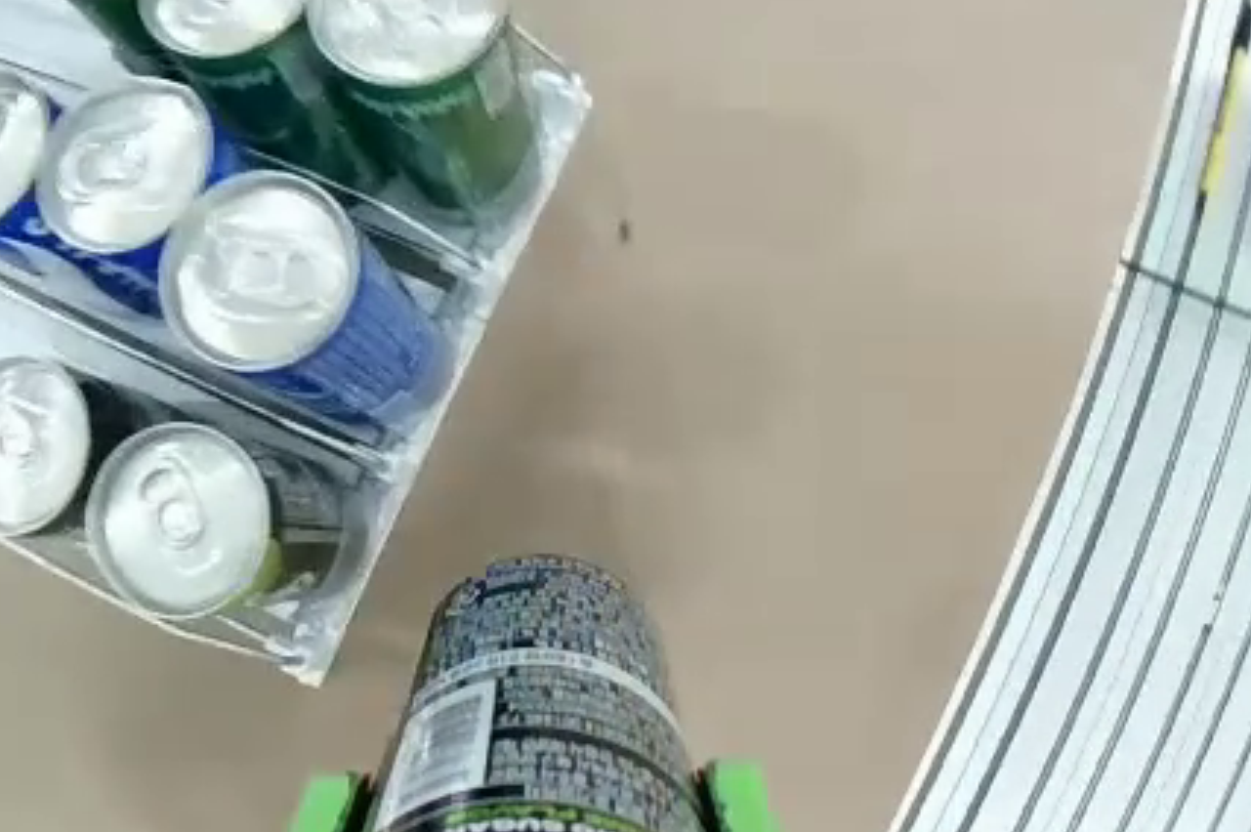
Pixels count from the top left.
Measured across, the blue-and-white can at (282, 294) comes to 4.6 centimeters.
